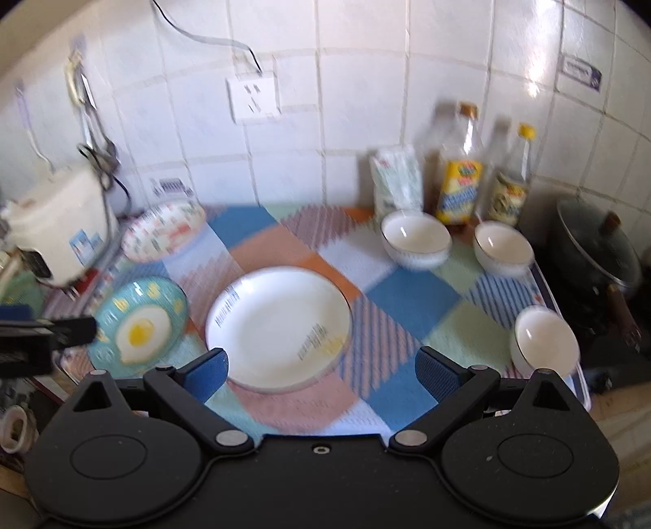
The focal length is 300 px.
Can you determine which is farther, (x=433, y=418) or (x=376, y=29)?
(x=376, y=29)

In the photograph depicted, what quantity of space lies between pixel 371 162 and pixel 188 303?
40.0 cm

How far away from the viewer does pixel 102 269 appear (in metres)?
0.543

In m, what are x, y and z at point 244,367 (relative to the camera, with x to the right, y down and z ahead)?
(-0.100, 0.110, 0.382)

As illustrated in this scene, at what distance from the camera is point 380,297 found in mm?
462

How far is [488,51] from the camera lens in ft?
1.125

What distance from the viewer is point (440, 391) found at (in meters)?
0.106

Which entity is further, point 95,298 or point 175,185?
point 175,185

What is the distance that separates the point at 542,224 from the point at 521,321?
0.391m

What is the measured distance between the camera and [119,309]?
450mm

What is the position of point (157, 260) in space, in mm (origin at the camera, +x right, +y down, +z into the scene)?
(-327, -46, 547)

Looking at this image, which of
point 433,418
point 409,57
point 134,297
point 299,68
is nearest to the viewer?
point 433,418

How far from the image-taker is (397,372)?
37.5 centimetres

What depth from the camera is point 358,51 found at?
391mm

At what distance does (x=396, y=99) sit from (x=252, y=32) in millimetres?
279

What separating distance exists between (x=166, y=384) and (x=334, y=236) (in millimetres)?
506

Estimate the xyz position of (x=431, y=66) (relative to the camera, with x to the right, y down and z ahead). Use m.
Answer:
(0.187, -0.366, 0.390)

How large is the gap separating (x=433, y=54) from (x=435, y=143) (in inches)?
6.84

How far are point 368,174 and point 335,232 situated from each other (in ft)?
0.440

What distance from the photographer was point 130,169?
1.941 ft

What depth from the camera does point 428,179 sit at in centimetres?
54.5

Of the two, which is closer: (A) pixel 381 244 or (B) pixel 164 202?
(A) pixel 381 244

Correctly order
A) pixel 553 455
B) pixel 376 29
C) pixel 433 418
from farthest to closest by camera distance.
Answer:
pixel 376 29, pixel 433 418, pixel 553 455
